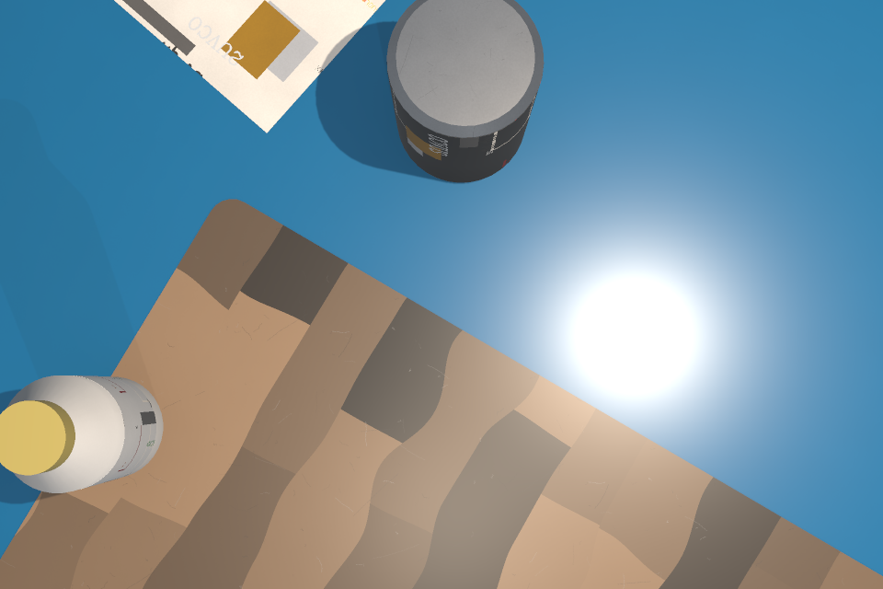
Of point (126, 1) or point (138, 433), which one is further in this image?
point (126, 1)

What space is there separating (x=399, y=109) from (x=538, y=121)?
12.2 cm

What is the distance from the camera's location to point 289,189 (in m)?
0.629

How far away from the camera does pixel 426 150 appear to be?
0.563 meters

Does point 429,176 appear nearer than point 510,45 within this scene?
No

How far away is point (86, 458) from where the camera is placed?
518mm

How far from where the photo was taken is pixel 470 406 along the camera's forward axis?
0.620 meters

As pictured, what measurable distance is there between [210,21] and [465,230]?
172 mm

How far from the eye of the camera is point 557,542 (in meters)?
0.615

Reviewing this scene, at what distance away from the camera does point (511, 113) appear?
0.509 meters

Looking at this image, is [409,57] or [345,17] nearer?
[409,57]

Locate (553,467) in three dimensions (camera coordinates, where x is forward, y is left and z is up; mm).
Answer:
(617, -56, -87)

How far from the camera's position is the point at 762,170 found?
2.064 ft

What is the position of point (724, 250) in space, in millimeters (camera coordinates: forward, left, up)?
(626, -145, 22)

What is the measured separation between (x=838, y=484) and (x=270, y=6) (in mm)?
379

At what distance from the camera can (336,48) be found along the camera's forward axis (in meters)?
0.634

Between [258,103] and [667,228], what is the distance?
0.220 m
